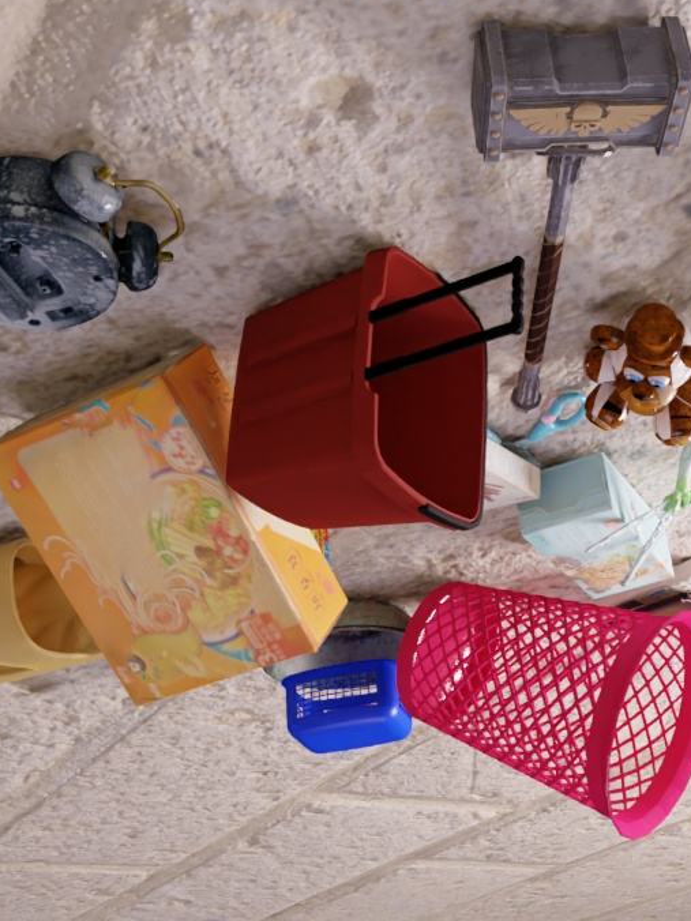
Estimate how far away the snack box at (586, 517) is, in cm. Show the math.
Opposite edges: (544, 468), (644, 585)
Actual span: about 12.2 cm
Span in pixels = sqrt((644 - 544)^2 + (585 - 468)^2) = 154 px
Focal length: about 1250 px
Depth = focal length * actual span / span in pixels = 1250 * 12.2 / 154 = 99.0 cm
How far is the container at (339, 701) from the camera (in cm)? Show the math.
Opposite edges: (286, 719), (399, 699)
Actual span: about 10.8 cm
Span in pixels = sqrt((399 - 286)^2 + (719 - 699)^2) = 115 px
Depth = focal length * actual span / span in pixels = 1250 * 10.8 / 115 = 117.4 cm
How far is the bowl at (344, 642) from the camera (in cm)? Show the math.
Opposite edges: (265, 668), (400, 642)
Actual span: about 12.8 cm
Span in pixels = sqrt((400 - 265)^2 + (668 - 642)^2) = 137 px
Depth = focal length * actual span / span in pixels = 1250 * 12.8 / 137 = 116.8 cm
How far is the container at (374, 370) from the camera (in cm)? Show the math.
Opposite edges: (243, 326), (522, 324)
Actual span: about 15.7 cm
Span in pixels = sqrt((522 - 243)^2 + (326 - 324)^2) = 279 px
Depth = focal length * actual span / span in pixels = 1250 * 15.7 / 279 = 70.3 cm
